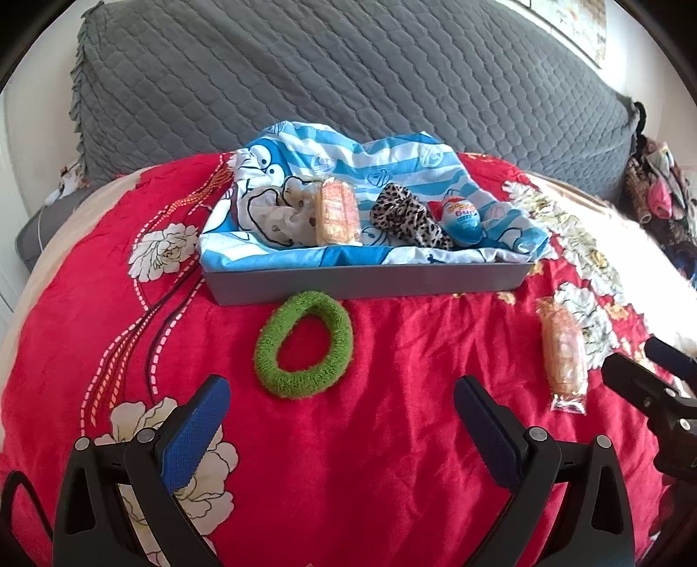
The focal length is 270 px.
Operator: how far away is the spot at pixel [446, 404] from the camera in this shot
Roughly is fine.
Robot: around 17 centimeters
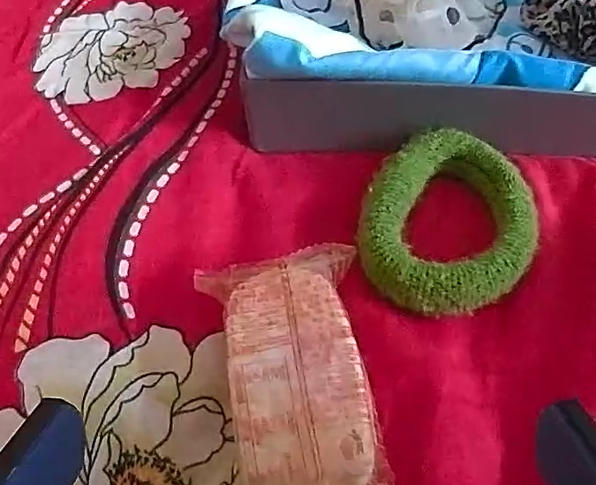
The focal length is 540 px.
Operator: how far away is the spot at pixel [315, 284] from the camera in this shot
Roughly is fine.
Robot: around 17 centimeters
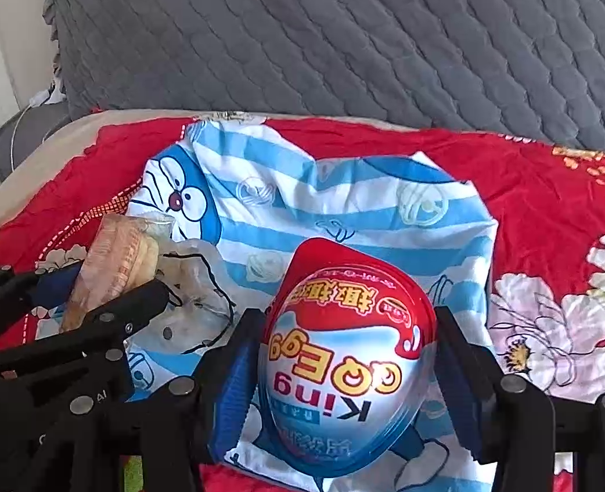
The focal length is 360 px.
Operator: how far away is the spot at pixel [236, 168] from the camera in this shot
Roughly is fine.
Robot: around 31 centimeters
